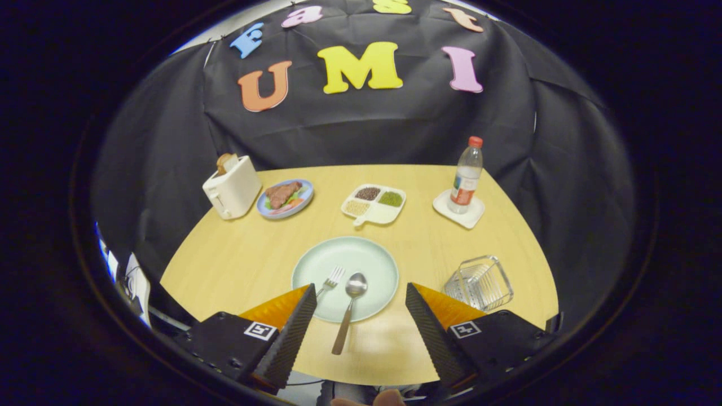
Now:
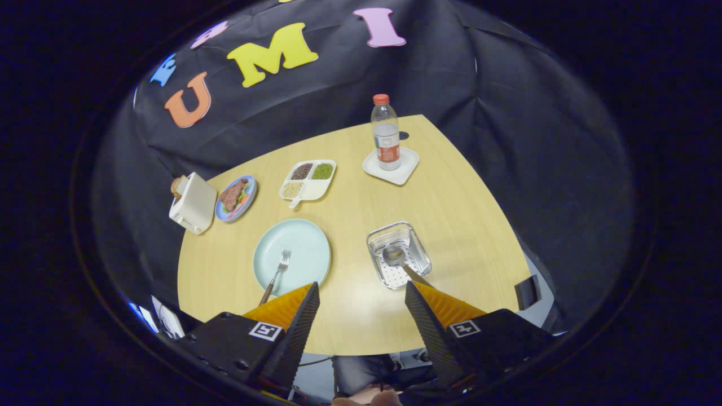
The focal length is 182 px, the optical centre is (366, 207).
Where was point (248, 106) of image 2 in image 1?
[321, 113]
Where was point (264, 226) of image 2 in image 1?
[314, 236]
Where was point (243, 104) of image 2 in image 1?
[317, 109]
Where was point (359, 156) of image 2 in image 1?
[427, 193]
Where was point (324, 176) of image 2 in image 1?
[392, 203]
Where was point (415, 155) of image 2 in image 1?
[481, 204]
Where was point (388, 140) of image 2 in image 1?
[470, 183]
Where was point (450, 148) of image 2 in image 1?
[506, 202]
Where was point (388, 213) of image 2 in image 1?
[455, 252]
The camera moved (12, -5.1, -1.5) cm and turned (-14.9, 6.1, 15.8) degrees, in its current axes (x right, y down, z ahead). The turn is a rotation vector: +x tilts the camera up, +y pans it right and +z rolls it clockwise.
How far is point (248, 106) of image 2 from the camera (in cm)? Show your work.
Match in image 1: (321, 113)
Lens distortion: too large to triangulate
Depth by eye ~ 54.3 cm
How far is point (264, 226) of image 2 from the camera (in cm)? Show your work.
Match in image 1: (314, 236)
Lens distortion: too large to triangulate
Depth by eye ~ 44.5 cm
